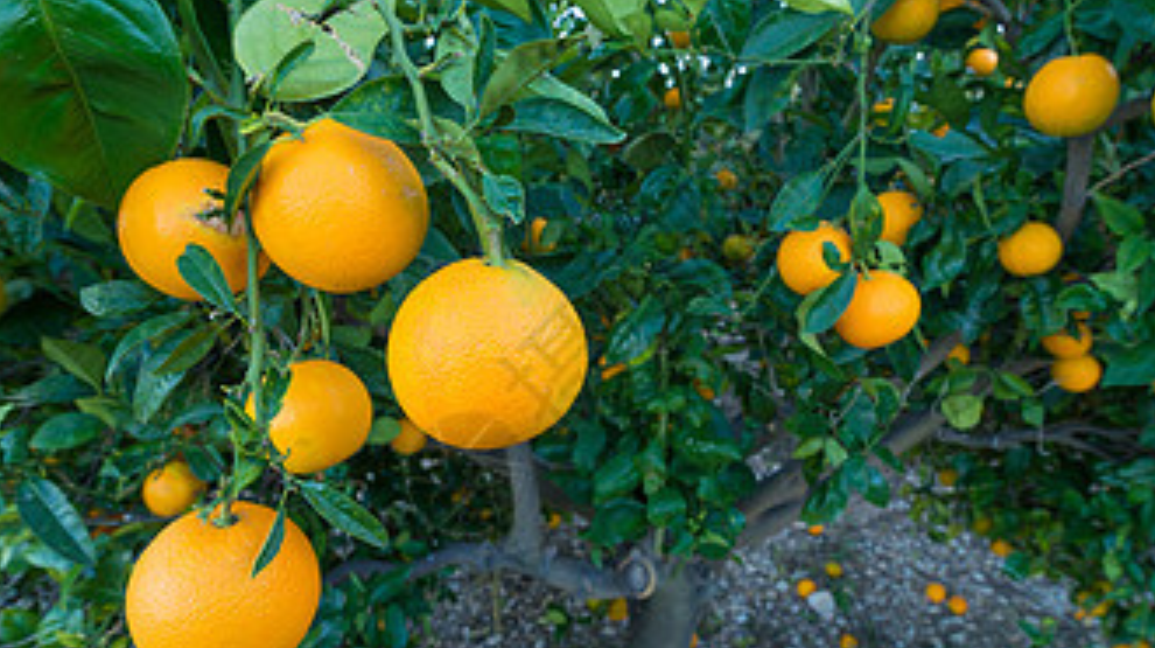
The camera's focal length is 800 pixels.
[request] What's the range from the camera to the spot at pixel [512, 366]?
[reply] about 11.9 inches
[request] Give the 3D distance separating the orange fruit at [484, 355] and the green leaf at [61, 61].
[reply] about 7.0 inches
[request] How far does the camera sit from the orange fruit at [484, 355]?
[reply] about 11.8 inches
